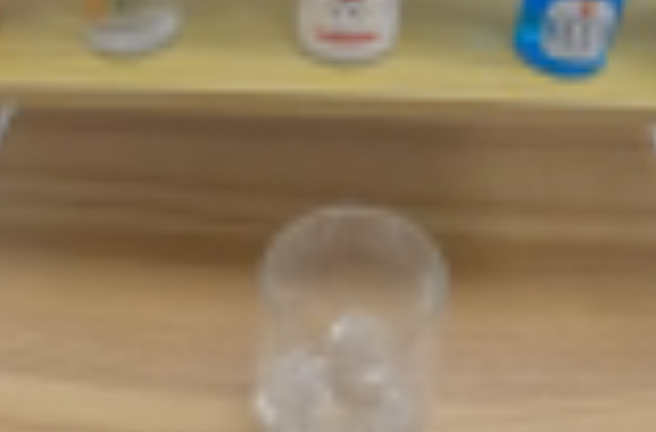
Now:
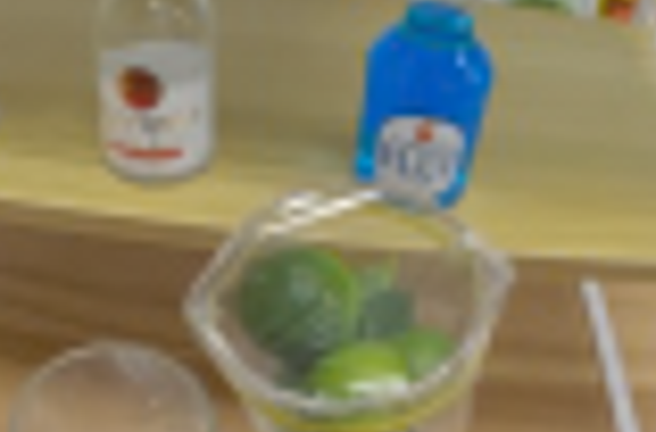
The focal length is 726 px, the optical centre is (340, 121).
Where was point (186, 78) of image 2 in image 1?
out of view
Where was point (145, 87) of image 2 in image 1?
out of view
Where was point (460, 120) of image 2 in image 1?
out of view
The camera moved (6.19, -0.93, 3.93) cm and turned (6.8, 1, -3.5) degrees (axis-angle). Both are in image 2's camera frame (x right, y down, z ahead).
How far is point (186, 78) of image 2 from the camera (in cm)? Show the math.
Same point in image 1: out of view, so can't triangulate
Depth ≈ 22.1 cm
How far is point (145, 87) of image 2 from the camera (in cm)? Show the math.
Same point in image 1: out of view, so can't triangulate
Depth ≈ 21.6 cm
